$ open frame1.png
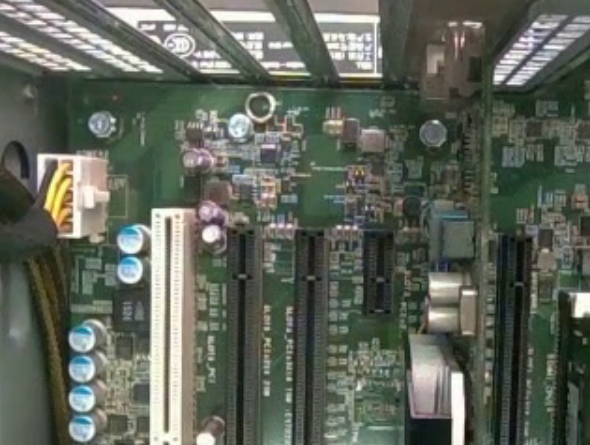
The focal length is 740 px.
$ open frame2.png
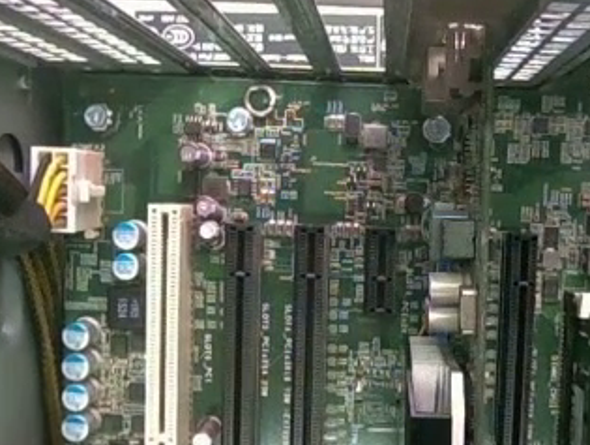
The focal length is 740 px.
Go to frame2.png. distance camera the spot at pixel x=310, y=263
Somewhere near 22.3 cm.
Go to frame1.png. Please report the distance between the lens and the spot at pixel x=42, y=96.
Somewhere near 23.1 cm.
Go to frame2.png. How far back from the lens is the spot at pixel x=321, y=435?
Roughly 22.3 cm.
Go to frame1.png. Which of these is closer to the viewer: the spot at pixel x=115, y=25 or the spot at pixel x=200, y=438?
I'd say the spot at pixel x=115, y=25.
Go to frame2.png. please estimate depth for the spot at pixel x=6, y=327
Maybe 21.6 cm.
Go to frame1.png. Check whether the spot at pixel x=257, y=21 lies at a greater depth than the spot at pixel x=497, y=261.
nope
